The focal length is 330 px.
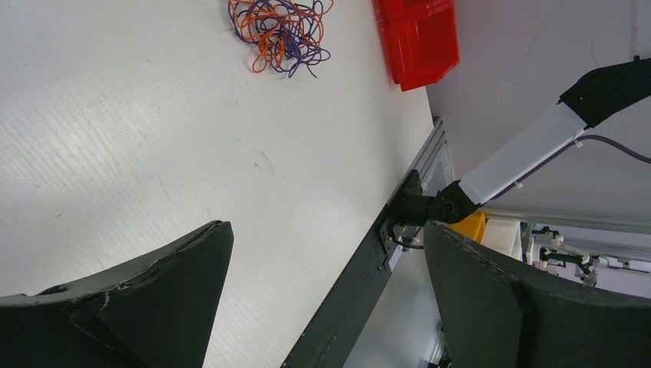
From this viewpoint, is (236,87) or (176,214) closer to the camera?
(176,214)

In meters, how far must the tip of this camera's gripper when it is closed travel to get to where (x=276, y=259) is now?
0.27

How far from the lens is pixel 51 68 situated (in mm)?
225

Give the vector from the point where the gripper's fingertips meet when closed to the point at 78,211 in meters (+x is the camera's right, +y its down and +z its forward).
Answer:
(-0.183, 0.000, 0.093)

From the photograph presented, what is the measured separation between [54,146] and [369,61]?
0.45 m

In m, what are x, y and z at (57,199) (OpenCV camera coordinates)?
(-0.192, 0.009, 0.231)

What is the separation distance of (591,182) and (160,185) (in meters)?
0.88

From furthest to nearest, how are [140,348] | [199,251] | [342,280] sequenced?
1. [342,280]
2. [199,251]
3. [140,348]

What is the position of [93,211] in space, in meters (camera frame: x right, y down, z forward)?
(-0.180, 0.018, 0.249)

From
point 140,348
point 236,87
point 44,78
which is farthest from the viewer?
point 236,87

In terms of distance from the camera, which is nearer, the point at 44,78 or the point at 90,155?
the point at 44,78

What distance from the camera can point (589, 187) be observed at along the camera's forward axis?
2.504ft

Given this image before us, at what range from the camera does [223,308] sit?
0.35 m

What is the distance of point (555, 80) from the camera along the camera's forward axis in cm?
66.6

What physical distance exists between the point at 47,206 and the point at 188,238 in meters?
0.18

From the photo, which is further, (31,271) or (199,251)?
(31,271)

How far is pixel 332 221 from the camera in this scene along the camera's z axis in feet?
1.61

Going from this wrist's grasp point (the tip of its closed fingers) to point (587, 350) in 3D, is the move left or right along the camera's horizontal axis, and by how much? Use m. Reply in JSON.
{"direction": "right", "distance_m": 0.045}

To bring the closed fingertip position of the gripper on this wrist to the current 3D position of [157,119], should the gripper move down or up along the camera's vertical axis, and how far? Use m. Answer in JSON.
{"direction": "up", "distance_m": 0.076}

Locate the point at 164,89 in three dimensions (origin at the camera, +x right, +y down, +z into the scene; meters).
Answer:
(-0.144, -0.085, 0.287)

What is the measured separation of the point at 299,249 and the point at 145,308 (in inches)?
14.14

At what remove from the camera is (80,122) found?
0.24m

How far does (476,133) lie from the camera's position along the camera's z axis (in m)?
0.83

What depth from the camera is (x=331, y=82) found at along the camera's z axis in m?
0.47

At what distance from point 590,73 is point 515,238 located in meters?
0.53

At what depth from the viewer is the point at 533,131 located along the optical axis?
0.50 m

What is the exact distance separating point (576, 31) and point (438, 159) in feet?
1.19
